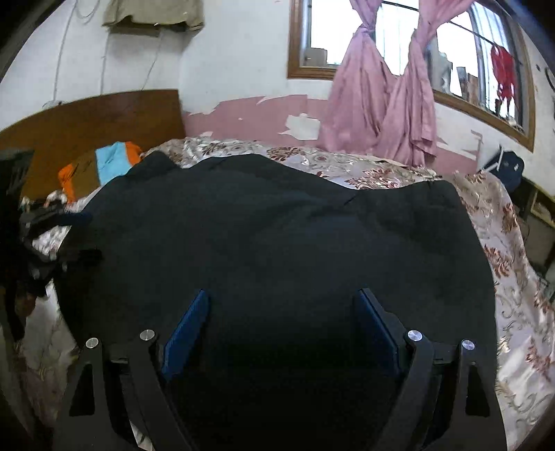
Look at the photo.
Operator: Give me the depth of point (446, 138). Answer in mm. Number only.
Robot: 856
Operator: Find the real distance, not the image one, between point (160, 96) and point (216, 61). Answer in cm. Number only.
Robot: 48.5
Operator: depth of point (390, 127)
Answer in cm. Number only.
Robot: 93.0
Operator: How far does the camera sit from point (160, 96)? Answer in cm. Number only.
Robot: 115.2
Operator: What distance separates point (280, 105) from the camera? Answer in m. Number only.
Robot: 1.180
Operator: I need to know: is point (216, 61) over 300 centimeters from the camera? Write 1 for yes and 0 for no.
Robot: 0
